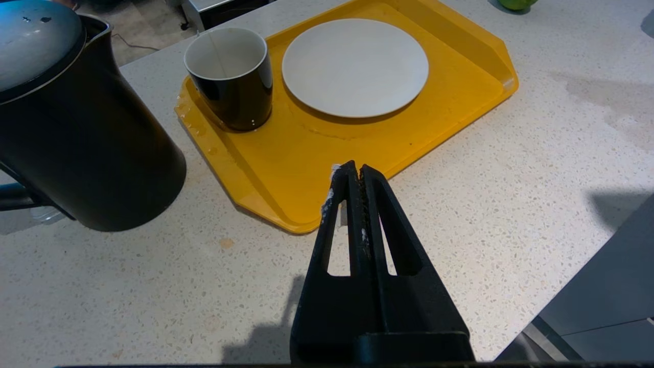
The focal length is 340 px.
Q: From the camera's view, is it untrue that the black mug is not to the right of the kettle?
A: yes
Q: Starting above the kettle, does the gripper need to move right in the image to reach the black mug?
A: yes
